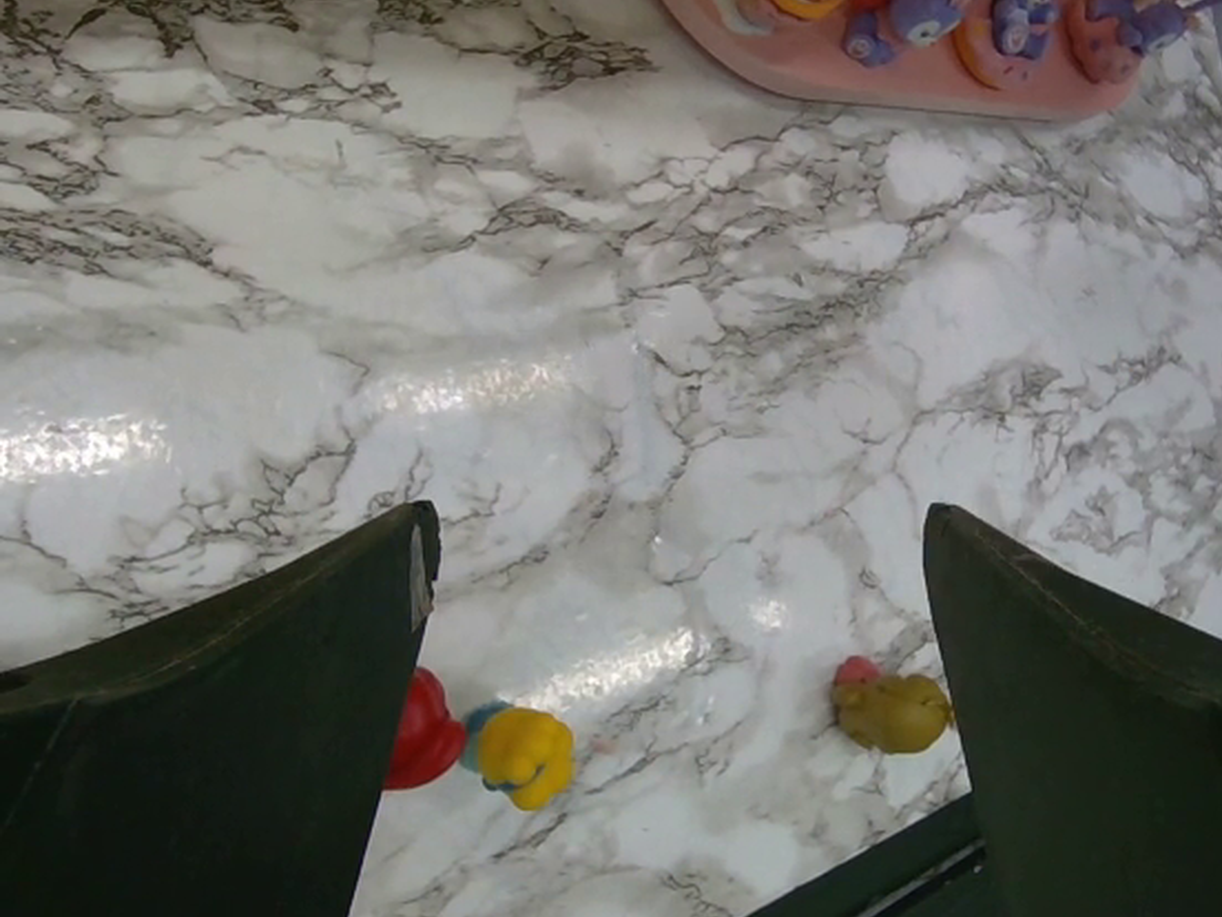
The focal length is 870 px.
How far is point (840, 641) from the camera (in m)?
0.415
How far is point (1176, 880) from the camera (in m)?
0.069
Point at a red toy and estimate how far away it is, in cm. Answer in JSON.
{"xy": [430, 740], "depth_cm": 26.2}
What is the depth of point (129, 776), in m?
0.072
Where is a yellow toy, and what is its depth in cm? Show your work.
Position in the image: (519, 747)
Edge pixels: (508, 794), (527, 710)
Size in pixels = sqrt((527 - 508)**2 + (794 - 710)**2) = 86 px
True size ~ 2.7 cm
Distance = focal length * true size / size in pixels = 870 * 2.7 / 86 = 27.3 cm
